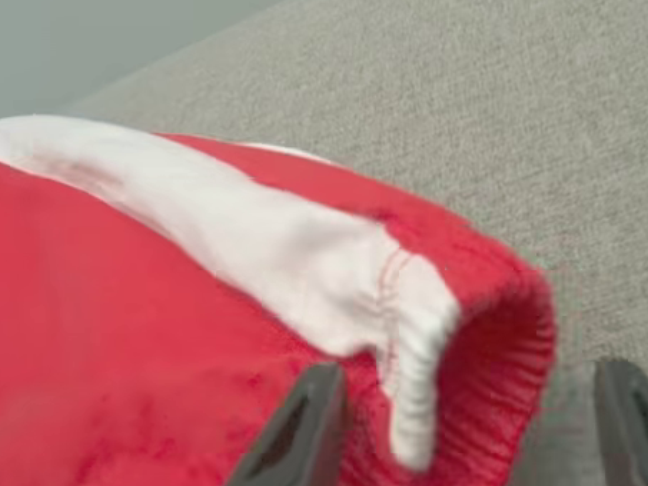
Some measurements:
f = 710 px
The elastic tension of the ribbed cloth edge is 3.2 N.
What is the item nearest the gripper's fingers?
Red and white fabric
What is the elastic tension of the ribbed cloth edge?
The elastic tension of the ribbed cloth edge is 3.2 N.
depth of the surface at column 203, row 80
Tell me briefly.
Approximately 12.1 inches.
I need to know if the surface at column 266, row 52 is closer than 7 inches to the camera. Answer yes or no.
No
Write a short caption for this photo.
A red garment with a white stripe lies on a grey textured surface, seen from between gripper fingers.
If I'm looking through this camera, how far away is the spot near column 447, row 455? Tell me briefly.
That's 4.1 inches.
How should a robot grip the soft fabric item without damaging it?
Pinch a fold of the cloth gently and lift slowly so it doesn't snag or stretch.
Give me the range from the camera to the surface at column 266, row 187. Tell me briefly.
Estimated at 5.8 inches.
